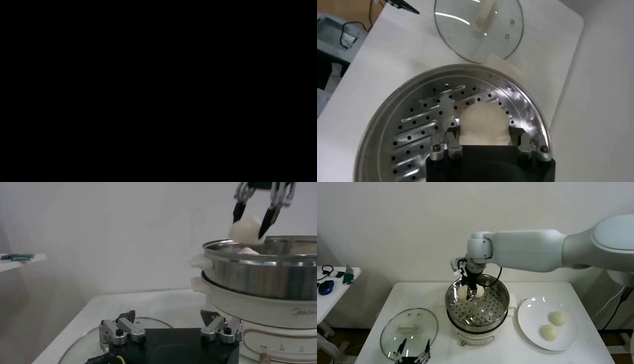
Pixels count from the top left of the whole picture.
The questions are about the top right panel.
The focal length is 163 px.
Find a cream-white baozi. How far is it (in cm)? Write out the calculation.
Pixel: (483, 121)
Opposite edges: (460, 123), (508, 123)
Span in pixels = 508 - 460 = 48 px
Physical span ≈ 6.8 cm
Distance from the camera = focal length * physical span / span in pixels = 163 * 6.8 / 48 = 23.1 cm
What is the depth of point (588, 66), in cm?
50.3
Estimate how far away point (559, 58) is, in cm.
55.3
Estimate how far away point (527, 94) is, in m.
0.267
